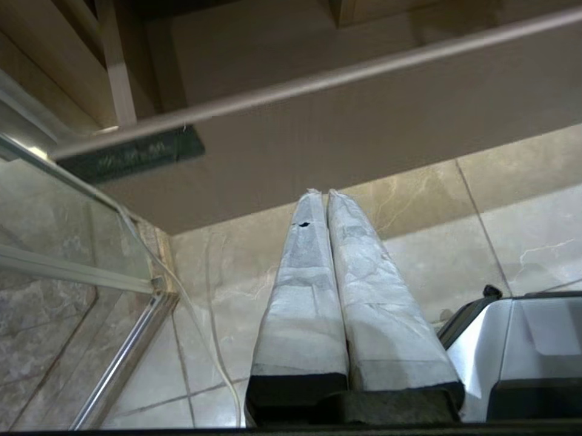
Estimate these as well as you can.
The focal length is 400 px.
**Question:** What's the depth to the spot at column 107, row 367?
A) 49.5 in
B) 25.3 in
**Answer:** B

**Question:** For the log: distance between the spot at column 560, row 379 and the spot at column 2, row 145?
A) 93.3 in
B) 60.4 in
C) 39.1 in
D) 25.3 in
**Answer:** D

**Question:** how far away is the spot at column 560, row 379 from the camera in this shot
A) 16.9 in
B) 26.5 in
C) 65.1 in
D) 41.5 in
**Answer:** A

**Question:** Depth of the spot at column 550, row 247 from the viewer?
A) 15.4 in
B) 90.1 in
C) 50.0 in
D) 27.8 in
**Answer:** D

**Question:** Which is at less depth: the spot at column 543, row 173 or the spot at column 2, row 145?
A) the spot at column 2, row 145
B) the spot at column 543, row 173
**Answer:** A

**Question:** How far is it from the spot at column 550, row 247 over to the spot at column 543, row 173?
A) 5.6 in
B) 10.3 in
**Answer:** A

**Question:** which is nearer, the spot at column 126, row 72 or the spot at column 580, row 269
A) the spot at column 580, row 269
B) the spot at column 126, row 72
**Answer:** B

